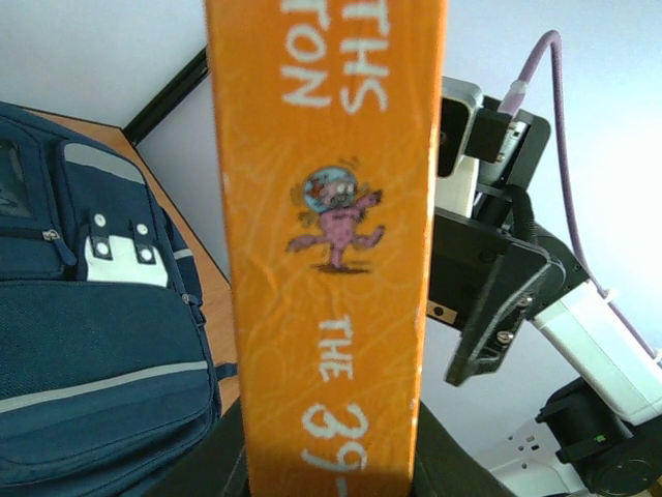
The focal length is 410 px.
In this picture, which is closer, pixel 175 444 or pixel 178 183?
pixel 175 444

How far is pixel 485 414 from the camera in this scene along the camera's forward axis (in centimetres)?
74.4

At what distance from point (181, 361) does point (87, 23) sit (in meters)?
0.497

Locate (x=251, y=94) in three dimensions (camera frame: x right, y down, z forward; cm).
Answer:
(-0.7, -1.5, 3.9)

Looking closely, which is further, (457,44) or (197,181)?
(197,181)

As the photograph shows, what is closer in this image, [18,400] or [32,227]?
[18,400]

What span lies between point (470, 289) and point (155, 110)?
2.612ft

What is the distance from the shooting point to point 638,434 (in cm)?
36.1

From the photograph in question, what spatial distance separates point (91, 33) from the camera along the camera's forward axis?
1.922 ft

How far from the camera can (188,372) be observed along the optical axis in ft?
1.411

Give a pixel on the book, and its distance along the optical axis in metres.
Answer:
(331, 249), 0.043 metres

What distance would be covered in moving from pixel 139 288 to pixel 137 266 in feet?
0.112

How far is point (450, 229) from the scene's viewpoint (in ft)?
0.673

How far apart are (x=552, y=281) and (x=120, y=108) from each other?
791 mm

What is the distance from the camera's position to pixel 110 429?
322 mm

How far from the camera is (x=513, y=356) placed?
0.717m

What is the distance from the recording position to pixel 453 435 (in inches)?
30.07

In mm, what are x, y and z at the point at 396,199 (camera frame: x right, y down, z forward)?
(7, -5, 42)
